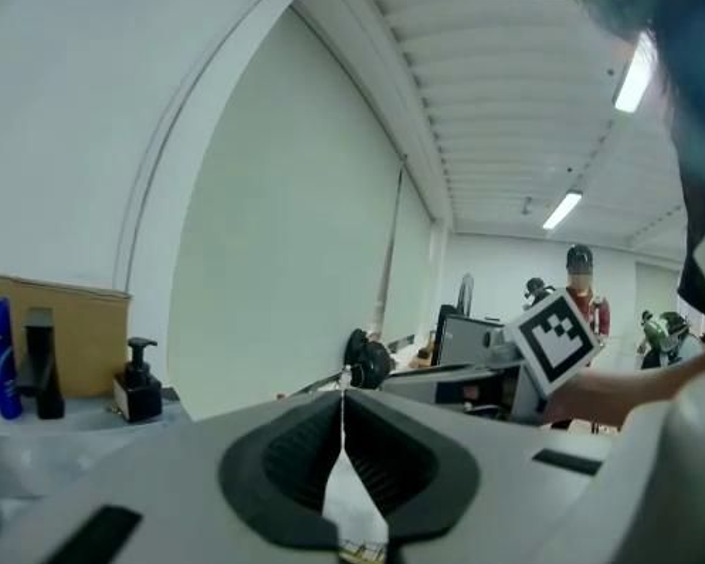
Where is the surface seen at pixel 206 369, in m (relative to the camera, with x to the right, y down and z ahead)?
(-0.498, 0.300, 0.607)

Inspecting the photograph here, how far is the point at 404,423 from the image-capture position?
0.233 feet

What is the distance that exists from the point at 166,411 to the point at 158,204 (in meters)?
0.41

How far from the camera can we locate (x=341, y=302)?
138.0cm

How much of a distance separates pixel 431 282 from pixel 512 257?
1.84m

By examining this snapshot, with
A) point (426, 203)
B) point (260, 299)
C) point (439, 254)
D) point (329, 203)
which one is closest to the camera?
point (260, 299)

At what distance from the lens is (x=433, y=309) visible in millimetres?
3405

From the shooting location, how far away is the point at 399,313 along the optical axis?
2506 millimetres

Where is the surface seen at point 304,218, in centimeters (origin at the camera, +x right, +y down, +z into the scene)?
(-23.1, -30.7, 99.2)

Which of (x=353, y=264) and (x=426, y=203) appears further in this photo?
(x=426, y=203)

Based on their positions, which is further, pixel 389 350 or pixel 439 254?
pixel 439 254

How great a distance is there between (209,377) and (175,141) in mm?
721

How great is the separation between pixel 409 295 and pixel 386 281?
0.85 metres

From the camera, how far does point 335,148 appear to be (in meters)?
1.13

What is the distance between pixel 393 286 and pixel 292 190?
1553 millimetres

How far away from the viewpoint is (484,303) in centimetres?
367.8

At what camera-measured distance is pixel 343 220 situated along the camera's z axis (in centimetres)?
129.2

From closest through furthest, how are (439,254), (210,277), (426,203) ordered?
(210,277) < (426,203) < (439,254)

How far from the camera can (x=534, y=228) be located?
10.939 ft

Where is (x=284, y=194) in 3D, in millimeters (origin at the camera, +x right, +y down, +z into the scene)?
(-292, -381, 860)

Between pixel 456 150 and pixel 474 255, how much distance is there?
2.32m

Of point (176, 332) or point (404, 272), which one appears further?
point (404, 272)

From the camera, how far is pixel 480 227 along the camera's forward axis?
12.455 ft
